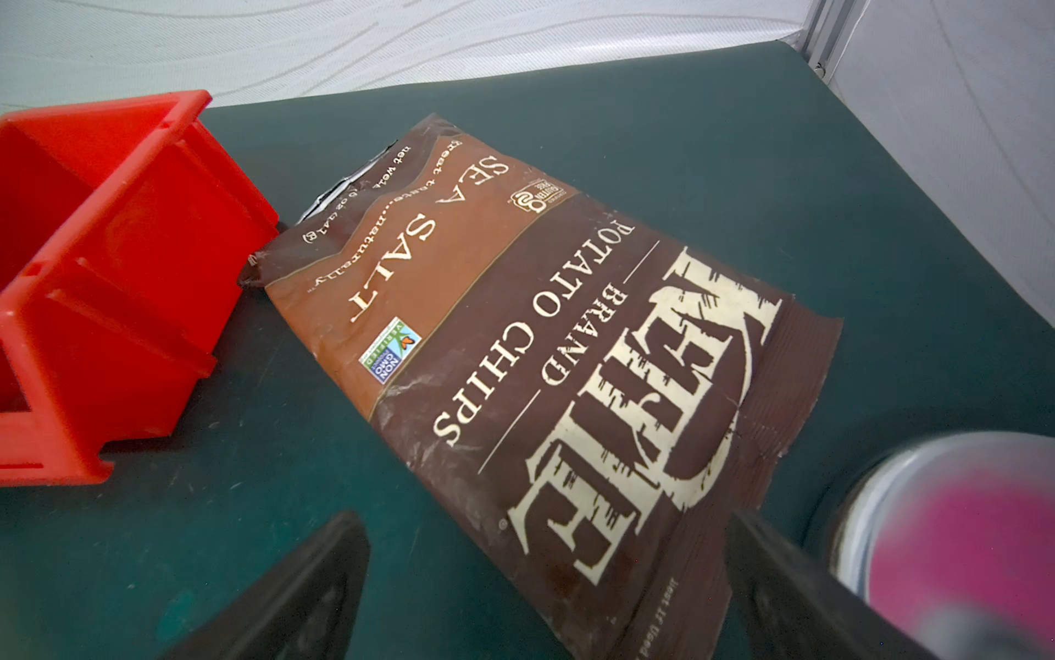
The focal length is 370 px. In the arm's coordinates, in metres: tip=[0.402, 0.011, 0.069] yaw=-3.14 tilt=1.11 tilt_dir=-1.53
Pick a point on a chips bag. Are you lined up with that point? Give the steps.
Chips bag: pixel (545, 520)
Spot straight below the gripper: (552, 558)
Gap right in the picture ≈ -0.002 m
Gap up in the picture ≈ 0.011 m
Picture right, in the arm's axes = (cos(yaw), sin(yaw)) = (cos(-3.14), sin(-3.14)) = (-1.000, -0.002)
Picture up, in the arm's axes = (-sin(yaw), cos(yaw)) = (0.002, -1.000)
Move = gap right × picture right + gap up × picture up = -0.002 × (-1.000, -0.002) + 0.011 × (0.002, -1.000) = (0.002, -0.011) m
Goal = tip + move = (0.402, 0.011) + (0.002, -0.011) = (0.404, 0.000) m
Length of the move = √(0.002² + (-0.011)²) = 0.011 m
Lined up (within 0.02 m)? 0.011 < 0.02, so yes
